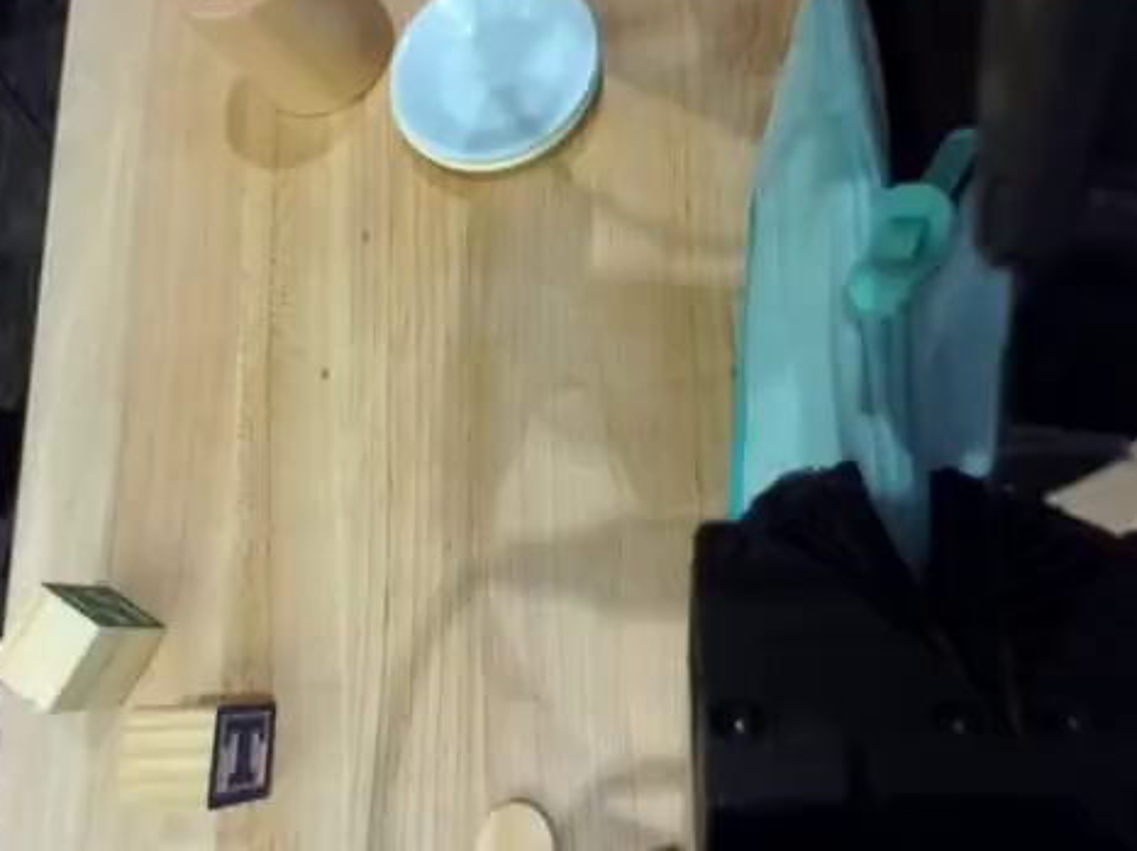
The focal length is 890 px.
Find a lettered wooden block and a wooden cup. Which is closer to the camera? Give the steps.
Lettered wooden block: pixel (69, 657), depth ≈ 27.3 cm
Wooden cup: pixel (298, 25), depth ≈ 30.6 cm
Compare the depths: 27.3 < 30.6
Closer: lettered wooden block
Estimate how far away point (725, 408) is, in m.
0.287
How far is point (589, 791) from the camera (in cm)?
26.5
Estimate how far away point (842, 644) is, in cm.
11.8
